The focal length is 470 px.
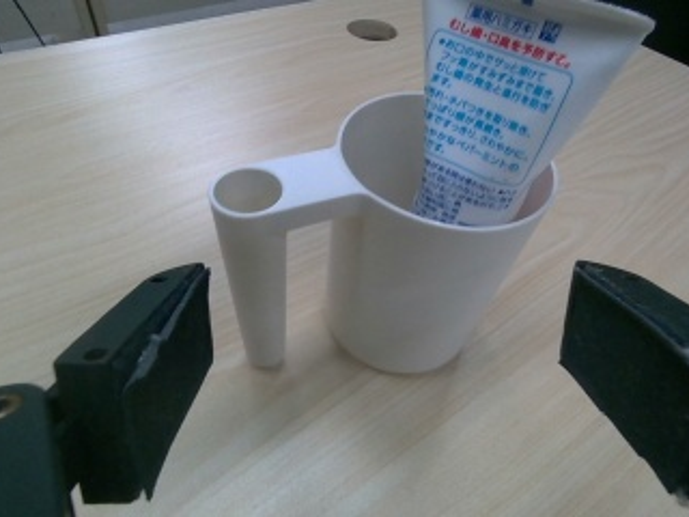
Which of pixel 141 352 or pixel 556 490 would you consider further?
pixel 556 490

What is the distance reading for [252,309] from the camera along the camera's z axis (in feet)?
0.543

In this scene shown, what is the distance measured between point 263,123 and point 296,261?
129 mm

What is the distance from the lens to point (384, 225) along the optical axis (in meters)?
0.143

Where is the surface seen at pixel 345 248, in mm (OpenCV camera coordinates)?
(0, -3, 164)

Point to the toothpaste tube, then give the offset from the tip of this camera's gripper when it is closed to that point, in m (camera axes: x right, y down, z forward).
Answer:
[500, 98], offset (0.033, -0.051, 0.013)

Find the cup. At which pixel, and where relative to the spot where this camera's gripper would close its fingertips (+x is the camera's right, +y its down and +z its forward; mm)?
(425, 268), offset (17, -4, 37)

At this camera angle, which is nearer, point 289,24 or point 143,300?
point 143,300

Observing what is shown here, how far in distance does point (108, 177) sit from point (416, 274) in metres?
0.212

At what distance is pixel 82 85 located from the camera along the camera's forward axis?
33.9 centimetres

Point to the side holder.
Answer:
(252,268)

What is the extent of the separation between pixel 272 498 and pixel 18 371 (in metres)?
0.120

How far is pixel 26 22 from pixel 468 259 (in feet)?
4.739

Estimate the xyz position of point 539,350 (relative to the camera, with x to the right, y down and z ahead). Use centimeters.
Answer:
(9.5, 4.5, 22.8)

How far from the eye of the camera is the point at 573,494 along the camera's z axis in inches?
7.29

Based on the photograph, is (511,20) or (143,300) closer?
(143,300)

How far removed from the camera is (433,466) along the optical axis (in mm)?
187

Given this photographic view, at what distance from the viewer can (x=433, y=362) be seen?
205 mm

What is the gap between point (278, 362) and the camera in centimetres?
21.0

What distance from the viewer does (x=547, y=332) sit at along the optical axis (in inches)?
9.24
